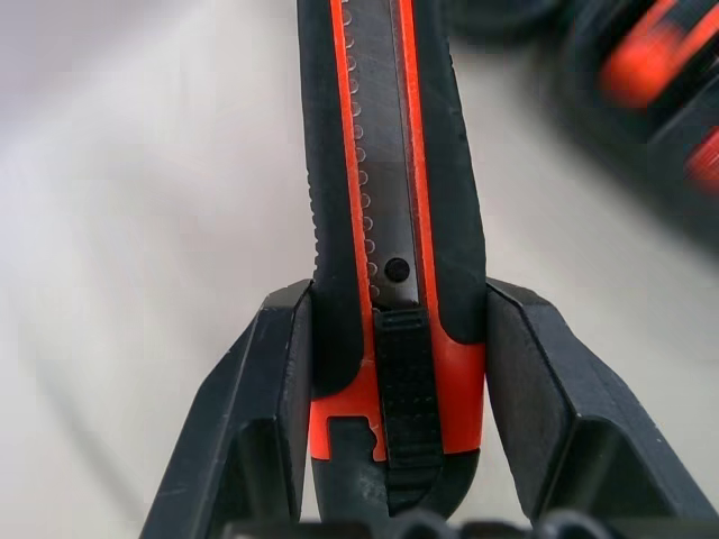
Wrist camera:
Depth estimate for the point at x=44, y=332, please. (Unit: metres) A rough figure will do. Roughly 0.15 metres
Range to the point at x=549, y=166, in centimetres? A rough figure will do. Roughly 15 centimetres
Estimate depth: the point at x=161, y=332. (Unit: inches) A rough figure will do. Roughly 6 inches
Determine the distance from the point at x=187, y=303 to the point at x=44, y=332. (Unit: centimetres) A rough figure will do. Roughly 5 centimetres
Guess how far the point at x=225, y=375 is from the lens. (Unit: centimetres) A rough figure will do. Roughly 7 centimetres
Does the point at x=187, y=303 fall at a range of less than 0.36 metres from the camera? Yes
